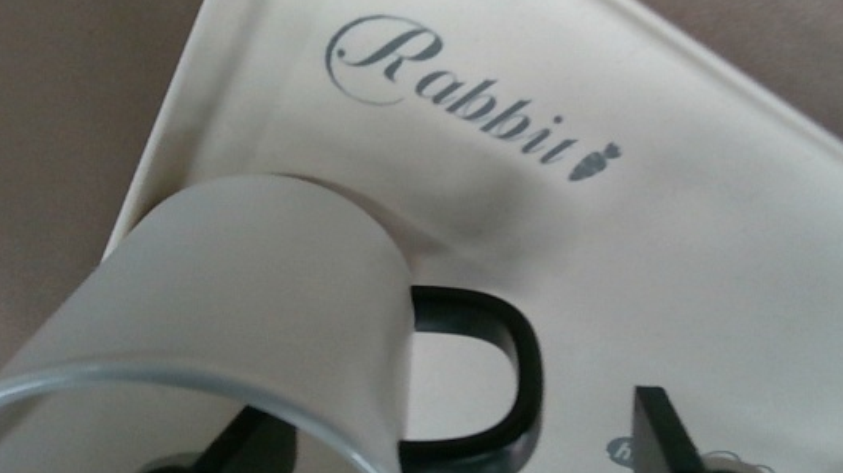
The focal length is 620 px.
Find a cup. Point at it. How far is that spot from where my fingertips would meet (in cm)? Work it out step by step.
Where the fingertips would meet: pixel (463, 423), depth: about 16.4 cm
Cup: pixel (259, 294), depth: about 12.3 cm
Forward = object depth - fingertip depth = 12.3 - 16.4 = -4.1 cm
Right of the fingertips: about -3.8 cm
Down from the fingertips: about -4.2 cm
Distance = sqrt(forward^2 + right^2 + down^2) = sqrt((-4.1)^2 + (-3.8)^2 + (-4.2)^2) = 7.0 cm
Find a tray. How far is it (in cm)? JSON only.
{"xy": [396, 48], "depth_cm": 16.3}
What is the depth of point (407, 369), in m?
0.160
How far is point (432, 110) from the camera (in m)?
0.172
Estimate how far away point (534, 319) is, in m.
0.207
